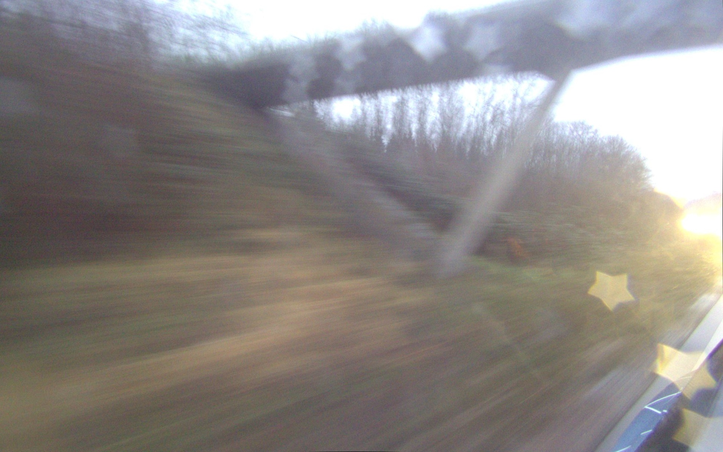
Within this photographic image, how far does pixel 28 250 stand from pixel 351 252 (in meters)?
4.34

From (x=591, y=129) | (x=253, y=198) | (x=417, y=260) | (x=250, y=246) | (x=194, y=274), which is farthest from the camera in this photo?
(x=591, y=129)

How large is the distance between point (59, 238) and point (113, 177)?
3.38 ft

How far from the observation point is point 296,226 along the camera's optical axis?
6.28m

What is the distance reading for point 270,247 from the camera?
18.8 feet

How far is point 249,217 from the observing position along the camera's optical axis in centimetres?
601

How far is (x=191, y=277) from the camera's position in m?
4.56

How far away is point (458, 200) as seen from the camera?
14071 millimetres

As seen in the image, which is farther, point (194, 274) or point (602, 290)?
point (602, 290)

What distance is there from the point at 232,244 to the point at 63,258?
198 centimetres

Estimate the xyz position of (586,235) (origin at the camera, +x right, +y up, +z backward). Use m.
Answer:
(9.31, -0.56, -15.15)

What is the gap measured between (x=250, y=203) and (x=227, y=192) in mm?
443

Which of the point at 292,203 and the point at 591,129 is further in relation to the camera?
the point at 591,129

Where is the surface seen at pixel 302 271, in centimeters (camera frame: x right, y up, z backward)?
(-79, -69, -541)

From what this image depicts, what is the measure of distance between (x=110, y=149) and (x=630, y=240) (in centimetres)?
2474

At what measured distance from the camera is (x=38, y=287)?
413cm

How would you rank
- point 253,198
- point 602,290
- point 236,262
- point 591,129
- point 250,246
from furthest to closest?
point 591,129, point 602,290, point 253,198, point 250,246, point 236,262

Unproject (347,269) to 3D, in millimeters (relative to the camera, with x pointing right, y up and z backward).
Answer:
(-155, -727, -5893)

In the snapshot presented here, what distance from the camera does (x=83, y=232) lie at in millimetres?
5032

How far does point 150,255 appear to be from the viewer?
16.0 feet

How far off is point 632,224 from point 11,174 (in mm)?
31088

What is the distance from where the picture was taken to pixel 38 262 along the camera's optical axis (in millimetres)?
4470

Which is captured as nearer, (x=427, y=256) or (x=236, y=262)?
(x=236, y=262)
